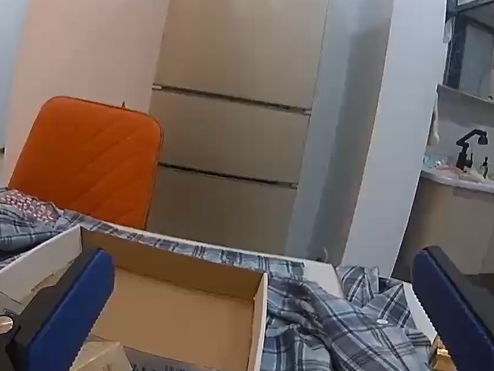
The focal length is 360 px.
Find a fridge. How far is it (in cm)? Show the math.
Position in the image: (233, 91)
Edges: (161, 48), (316, 76)
Apparent size = sqrt((316 - 161)^2 + (76 - 48)^2) = 158 px
Physical size: about 50.9 cm
Distance from the camera = focal length * physical size / apparent size = 360 * 50.9 / 158 = 116.0 cm
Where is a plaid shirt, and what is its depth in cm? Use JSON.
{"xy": [343, 364], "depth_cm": 26.5}
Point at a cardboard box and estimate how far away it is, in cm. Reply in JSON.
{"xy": [188, 317], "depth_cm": 33.4}
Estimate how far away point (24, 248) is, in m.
0.357
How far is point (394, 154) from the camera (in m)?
1.267
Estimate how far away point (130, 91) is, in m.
1.578
